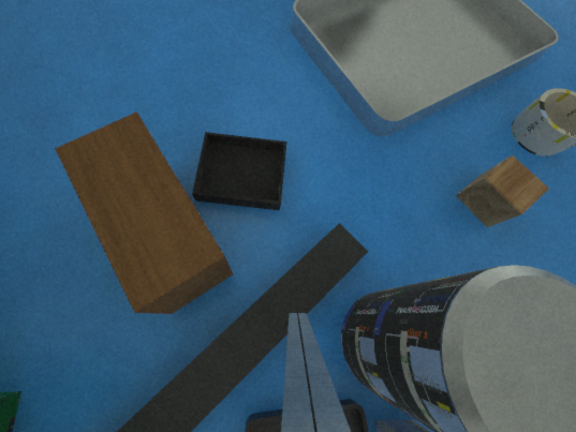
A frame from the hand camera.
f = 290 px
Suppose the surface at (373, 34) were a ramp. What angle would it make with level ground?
0 deg.
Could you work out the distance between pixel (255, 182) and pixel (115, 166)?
10.4cm.
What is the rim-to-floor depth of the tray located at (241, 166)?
1.2cm.
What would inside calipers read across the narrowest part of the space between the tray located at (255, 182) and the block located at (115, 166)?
0.4cm.
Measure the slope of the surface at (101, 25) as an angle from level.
0 deg.
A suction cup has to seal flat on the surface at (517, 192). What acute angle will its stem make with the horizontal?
90 deg.
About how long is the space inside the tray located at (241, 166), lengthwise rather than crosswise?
6.2cm.
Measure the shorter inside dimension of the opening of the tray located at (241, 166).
5.0cm.
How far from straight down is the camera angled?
20 deg.
